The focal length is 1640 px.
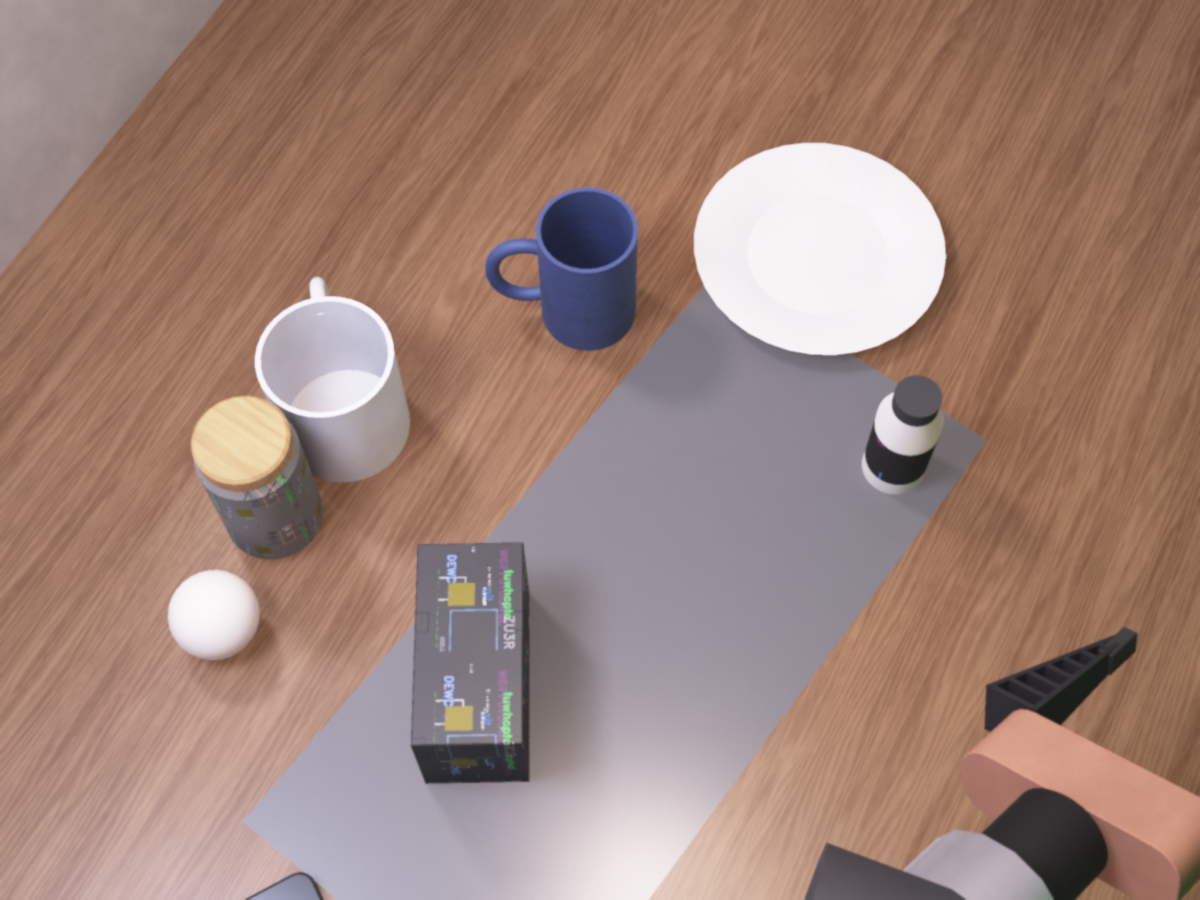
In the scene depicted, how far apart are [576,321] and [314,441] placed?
0.198 meters

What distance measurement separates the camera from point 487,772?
100.1cm

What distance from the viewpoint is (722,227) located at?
1190 millimetres

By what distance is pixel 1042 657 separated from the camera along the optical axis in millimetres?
1058

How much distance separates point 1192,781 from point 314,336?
63.3 centimetres

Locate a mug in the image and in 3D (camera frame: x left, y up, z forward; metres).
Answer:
(334, 375), at (0.186, 0.052, 1.147)

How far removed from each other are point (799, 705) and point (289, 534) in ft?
1.133

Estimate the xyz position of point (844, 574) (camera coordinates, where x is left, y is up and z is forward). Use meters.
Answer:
(-0.162, -0.082, 1.083)

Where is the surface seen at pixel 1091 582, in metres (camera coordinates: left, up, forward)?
(-0.324, -0.087, 1.080)

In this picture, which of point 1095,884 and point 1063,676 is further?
point 1095,884

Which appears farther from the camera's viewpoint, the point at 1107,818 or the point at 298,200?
the point at 298,200

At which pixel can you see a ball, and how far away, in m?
(213, 615), 1.015 m

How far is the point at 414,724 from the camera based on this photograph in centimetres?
95.1

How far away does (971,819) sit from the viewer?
1.012 m

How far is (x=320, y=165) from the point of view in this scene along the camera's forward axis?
1231 millimetres

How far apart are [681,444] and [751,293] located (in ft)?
0.417

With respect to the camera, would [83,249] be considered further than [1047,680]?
Yes

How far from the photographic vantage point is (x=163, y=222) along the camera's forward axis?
1209mm

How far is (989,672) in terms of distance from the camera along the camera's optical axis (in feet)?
3.456
